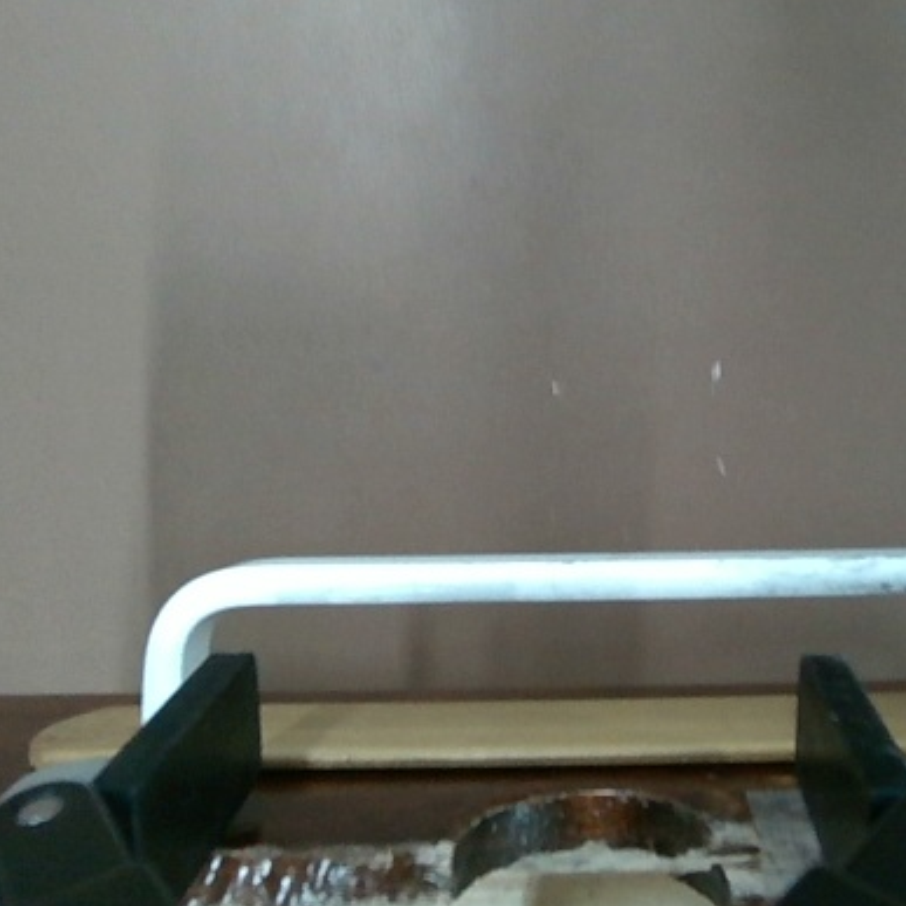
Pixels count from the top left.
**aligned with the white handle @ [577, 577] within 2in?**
yes

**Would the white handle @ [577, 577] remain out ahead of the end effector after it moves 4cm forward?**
no

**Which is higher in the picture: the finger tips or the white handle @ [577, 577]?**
the white handle @ [577, 577]

